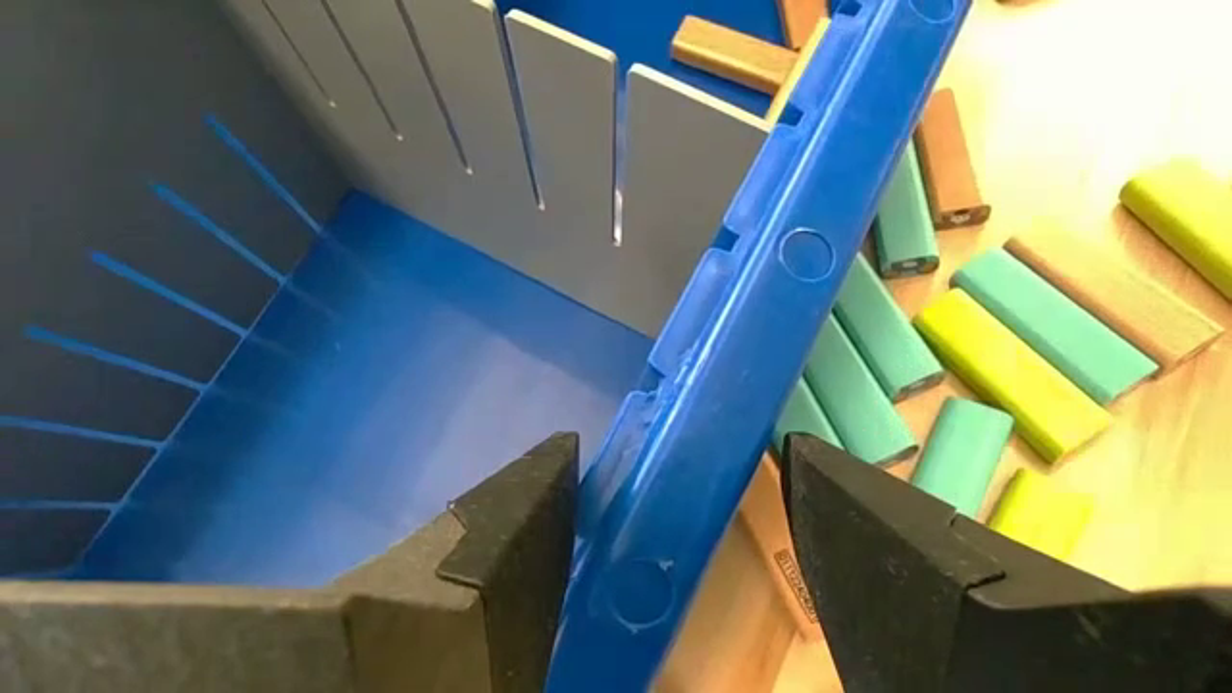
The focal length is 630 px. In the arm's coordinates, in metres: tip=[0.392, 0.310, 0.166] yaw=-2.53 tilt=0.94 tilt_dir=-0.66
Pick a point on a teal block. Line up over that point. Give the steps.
Teal block: at (1102, 362)
Where the gripper would land: (678, 460)
Offset right in the picture: about 0.120 m
Offset up in the picture: about 0.073 m
Picture right, in the arm's axes = (cos(yaw), sin(yaw)) = (cos(-2.53), sin(-2.53)) = (-0.819, -0.574)
Picture up, in the arm's axes = (-sin(yaw), cos(yaw)) = (0.574, -0.819)
Move = offset right * picture right + offset up * picture up = 0.120 * (-0.819, -0.574) + 0.073 * (0.574, -0.819) = (-0.056, -0.129) m
New position = tip + move = (0.392, 0.310) + (-0.056, -0.129) = (0.336, 0.181) m
Distance to move = sqrt((-0.056)^2 + (-0.129)^2) = 0.141 m
Lined up to begin with (within 0.02 m)? 0.141 >= 0.02, so no
